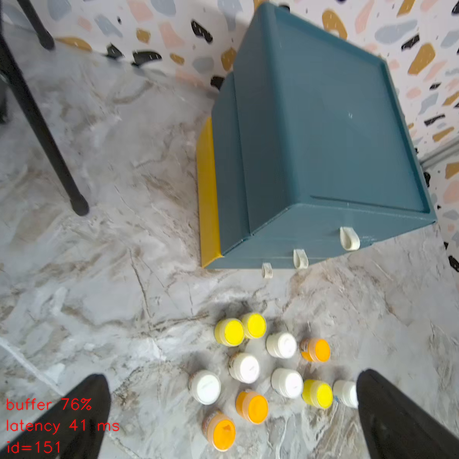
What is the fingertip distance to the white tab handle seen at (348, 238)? About 19.9 cm.
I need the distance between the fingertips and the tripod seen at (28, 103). About 27.3 cm.
